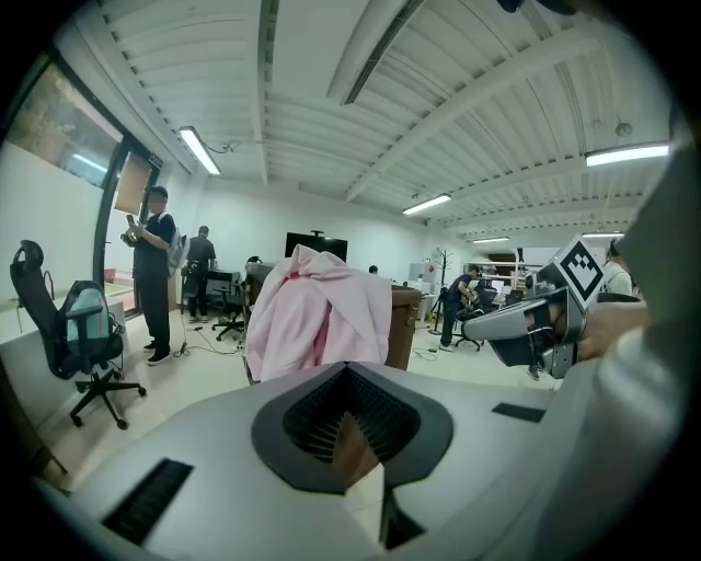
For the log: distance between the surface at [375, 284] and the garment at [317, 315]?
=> About 0.11 m apart.
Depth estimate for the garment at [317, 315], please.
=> Estimated at 0.27 m.
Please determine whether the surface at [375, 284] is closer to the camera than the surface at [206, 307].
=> Yes.
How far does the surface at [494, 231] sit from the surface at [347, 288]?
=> Best guess: 6.59 m.
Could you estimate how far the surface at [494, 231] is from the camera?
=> Looks like 4.39 m.
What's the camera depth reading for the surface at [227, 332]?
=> 2.09 m, roughly.
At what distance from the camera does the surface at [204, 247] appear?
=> The depth is 2.02 m.
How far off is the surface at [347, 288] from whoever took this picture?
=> 0.27 m from the camera.
